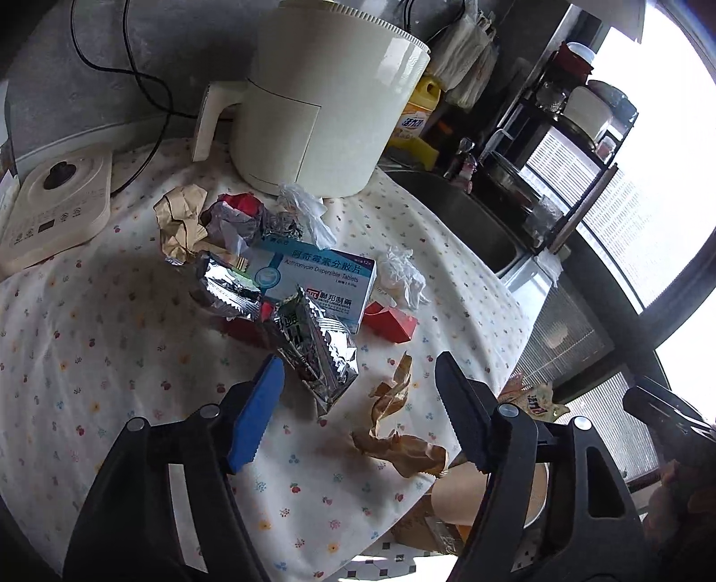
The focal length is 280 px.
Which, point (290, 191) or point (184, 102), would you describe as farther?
point (184, 102)

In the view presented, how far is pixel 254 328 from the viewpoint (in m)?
0.21

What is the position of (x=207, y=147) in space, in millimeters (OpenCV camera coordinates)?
(-194, -179, 284)

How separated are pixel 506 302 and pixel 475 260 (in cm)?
8.4

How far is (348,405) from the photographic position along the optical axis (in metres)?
0.20

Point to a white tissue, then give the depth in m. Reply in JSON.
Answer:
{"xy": [403, 278], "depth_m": 0.291}

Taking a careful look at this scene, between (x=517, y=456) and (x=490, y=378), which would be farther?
(x=490, y=378)

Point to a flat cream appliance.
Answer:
[54, 211]

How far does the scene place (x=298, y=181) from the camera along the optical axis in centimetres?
31.2

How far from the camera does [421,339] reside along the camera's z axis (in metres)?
0.28

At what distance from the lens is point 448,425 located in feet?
0.71

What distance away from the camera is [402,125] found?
574mm

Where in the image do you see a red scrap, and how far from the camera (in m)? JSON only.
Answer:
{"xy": [394, 323], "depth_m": 0.242}

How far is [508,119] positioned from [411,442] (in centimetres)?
87.6

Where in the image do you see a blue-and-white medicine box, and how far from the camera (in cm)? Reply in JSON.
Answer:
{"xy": [313, 278], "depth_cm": 22.1}

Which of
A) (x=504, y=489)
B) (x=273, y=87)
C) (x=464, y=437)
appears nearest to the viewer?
(x=504, y=489)

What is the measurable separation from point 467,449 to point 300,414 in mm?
140

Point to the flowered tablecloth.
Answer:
(112, 358)

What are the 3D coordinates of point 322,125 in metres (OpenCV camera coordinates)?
(-0.038, -0.177, 0.264)

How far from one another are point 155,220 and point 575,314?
111.3 cm

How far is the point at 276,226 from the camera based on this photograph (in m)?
0.25

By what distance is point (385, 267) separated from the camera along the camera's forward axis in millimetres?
294
